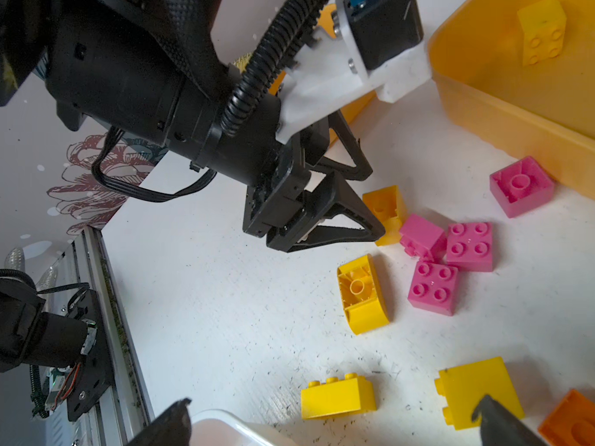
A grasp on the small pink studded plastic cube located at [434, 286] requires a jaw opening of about 0.033 metres.
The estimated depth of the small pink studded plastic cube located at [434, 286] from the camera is 0.224 metres.
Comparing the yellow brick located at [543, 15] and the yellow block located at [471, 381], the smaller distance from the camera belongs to the yellow block.
